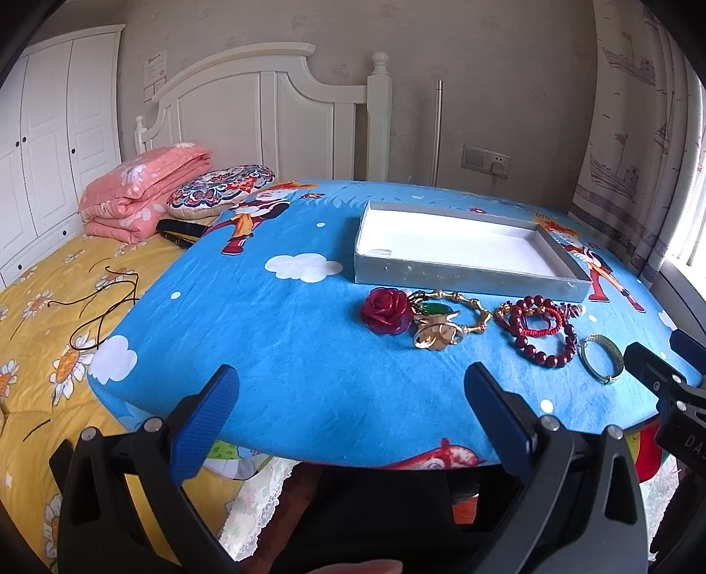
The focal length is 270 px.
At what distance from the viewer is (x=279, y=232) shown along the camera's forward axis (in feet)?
1.235

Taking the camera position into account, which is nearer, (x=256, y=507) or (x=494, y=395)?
(x=494, y=395)

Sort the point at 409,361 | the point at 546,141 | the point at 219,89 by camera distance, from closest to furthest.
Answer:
the point at 409,361
the point at 546,141
the point at 219,89

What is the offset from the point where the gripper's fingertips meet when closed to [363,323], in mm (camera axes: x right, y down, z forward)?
(10, -7, 100)

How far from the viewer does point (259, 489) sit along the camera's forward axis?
440mm

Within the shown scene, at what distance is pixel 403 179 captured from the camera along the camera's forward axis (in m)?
0.926

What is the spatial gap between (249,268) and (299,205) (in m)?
0.211

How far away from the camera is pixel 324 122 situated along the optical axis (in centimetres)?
84.8

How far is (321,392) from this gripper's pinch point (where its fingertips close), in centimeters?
6.1

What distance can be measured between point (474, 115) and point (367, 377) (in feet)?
3.054

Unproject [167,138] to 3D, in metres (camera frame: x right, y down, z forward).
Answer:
(-1.010, -0.834, 1.062)

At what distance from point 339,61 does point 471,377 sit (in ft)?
3.535

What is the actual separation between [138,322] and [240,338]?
13.0 cm

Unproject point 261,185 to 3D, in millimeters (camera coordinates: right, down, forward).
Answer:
(-265, -306, 723)

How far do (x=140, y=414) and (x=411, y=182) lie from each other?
0.997 metres

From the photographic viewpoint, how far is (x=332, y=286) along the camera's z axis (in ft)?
0.894

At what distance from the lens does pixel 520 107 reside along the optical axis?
634 mm

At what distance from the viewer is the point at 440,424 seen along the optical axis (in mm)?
154

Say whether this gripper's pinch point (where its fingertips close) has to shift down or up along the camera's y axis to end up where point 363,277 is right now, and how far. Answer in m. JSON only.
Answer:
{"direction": "up", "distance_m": 0.049}

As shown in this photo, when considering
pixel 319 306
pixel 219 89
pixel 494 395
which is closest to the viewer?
pixel 494 395

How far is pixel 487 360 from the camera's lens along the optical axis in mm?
195

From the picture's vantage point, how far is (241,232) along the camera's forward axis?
1.261 ft

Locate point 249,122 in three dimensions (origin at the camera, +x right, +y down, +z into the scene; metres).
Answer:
(-0.429, -0.698, 0.917)

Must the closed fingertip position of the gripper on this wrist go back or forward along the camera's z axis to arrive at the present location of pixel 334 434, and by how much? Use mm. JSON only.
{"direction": "forward", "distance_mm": 21}

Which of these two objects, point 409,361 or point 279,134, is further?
point 279,134

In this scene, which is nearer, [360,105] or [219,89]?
[360,105]

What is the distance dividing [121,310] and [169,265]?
0.220 meters
